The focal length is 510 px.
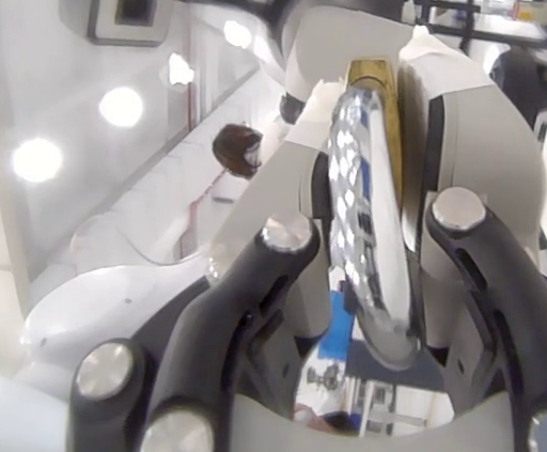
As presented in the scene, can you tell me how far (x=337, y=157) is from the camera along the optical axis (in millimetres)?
95

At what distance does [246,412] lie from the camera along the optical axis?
7.1 centimetres

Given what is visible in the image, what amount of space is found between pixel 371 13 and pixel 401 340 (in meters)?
0.127

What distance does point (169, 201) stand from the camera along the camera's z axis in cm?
551.5

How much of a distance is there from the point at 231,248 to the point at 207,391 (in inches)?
1.15

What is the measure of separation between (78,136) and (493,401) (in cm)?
495.8

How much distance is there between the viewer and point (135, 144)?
17.748 ft

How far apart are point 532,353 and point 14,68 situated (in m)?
4.471

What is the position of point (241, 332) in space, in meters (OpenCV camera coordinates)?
(-0.004, 0.014, 0.076)

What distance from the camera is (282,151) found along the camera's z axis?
0.104 m

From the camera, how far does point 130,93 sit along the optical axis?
16.725ft

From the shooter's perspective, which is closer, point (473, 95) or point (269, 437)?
point (269, 437)

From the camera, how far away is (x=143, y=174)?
220.87 inches

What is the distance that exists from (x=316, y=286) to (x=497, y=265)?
2.8 centimetres

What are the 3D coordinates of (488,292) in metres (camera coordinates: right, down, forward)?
(0.031, 0.010, 0.074)

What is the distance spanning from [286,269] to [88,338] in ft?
1.462

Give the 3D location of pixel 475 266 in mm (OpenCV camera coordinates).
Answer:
(30, 7, 77)

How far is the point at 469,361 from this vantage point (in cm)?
8.5

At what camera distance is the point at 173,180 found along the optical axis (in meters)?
5.646
